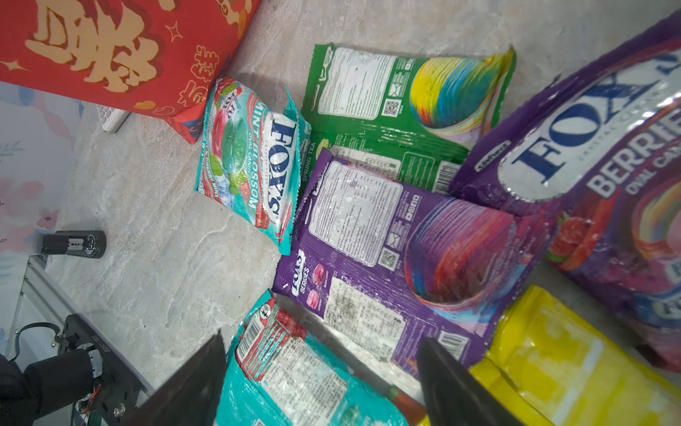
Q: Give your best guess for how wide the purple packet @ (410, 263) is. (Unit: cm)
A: About 15.2 centimeters
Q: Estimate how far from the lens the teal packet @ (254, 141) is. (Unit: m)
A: About 0.211 meters
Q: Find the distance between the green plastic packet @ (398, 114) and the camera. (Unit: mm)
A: About 173 millimeters
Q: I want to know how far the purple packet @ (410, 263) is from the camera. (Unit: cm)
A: About 15.5 centimeters
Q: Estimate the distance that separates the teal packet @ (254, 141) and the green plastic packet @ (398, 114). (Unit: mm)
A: About 122 millimeters
